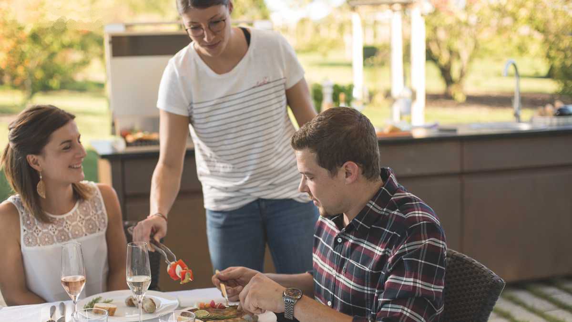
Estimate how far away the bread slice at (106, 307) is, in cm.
162.8
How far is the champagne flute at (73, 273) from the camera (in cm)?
154.5
